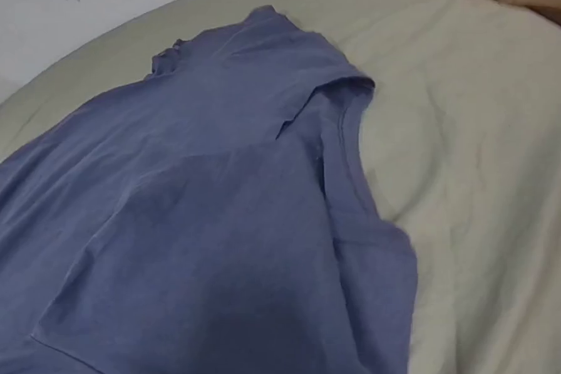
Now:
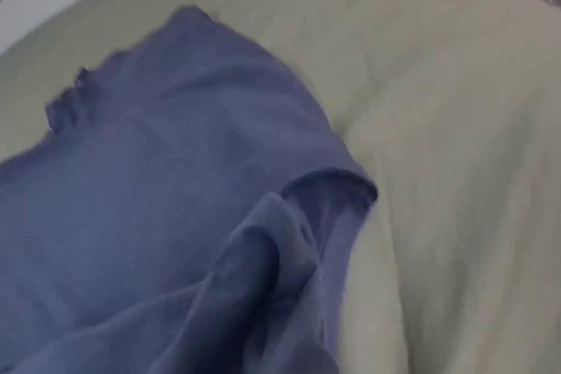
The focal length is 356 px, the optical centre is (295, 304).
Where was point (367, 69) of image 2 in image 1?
[429, 93]
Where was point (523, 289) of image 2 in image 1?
[551, 282]
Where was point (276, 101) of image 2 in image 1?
[350, 112]
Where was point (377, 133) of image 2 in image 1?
[437, 148]
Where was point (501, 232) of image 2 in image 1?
[536, 236]
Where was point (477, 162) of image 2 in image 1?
[519, 178]
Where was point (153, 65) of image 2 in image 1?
[235, 68]
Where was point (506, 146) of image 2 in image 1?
[544, 167]
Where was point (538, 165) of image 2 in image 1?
out of view
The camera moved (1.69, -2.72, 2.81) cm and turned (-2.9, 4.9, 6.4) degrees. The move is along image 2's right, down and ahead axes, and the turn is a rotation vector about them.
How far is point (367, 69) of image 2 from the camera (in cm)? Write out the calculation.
Same point in image 1: (429, 93)
Lens distortion: too large to triangulate
Estimated depth ≈ 21.5 cm
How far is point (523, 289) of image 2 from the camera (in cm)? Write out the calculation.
Same point in image 1: (551, 282)
Lens distortion: too large to triangulate
Estimated depth ≈ 13.9 cm
